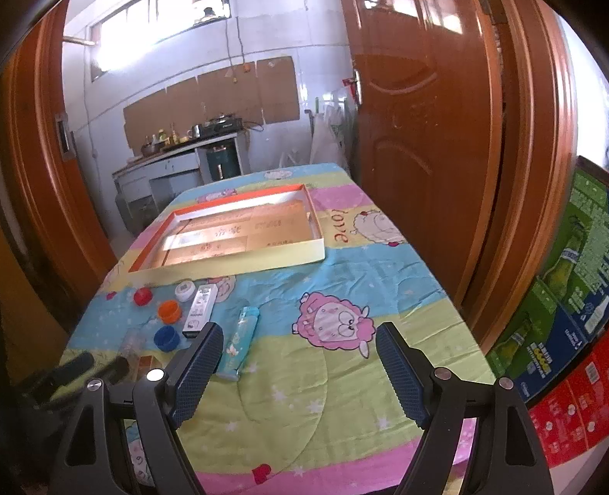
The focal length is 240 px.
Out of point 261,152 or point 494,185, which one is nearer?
point 494,185

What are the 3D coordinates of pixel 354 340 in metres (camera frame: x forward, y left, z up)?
(0.205, -0.047, -0.085)

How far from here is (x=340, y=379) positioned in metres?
0.174

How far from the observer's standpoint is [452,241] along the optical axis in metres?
0.558

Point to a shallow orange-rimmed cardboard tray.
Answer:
(244,263)

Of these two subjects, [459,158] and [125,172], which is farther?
[125,172]

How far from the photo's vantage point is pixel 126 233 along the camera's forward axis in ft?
7.409

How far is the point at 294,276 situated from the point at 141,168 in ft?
6.463

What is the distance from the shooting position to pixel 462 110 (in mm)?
382

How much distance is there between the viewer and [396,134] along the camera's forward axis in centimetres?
73.0

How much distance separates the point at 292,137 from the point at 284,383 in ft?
7.173

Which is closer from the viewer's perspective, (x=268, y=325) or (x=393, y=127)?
(x=268, y=325)

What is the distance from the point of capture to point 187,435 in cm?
13.3

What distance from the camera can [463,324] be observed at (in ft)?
0.645

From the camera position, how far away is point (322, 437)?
0.132m

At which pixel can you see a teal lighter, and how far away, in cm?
(238,340), 20.8 cm

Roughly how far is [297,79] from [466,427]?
2381 mm

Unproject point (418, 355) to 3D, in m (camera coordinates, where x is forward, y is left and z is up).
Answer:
(0.078, -0.045, -0.042)

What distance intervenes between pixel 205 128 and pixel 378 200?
1.345m
